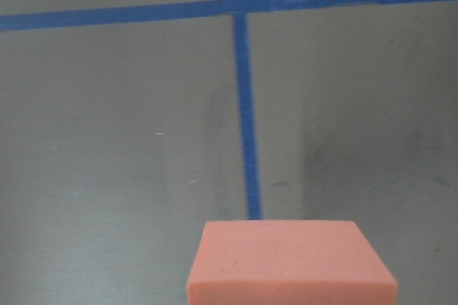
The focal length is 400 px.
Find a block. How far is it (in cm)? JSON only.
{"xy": [291, 297], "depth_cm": 11.4}
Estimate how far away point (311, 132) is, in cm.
27.1
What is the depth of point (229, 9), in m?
0.26
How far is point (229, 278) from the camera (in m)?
0.12
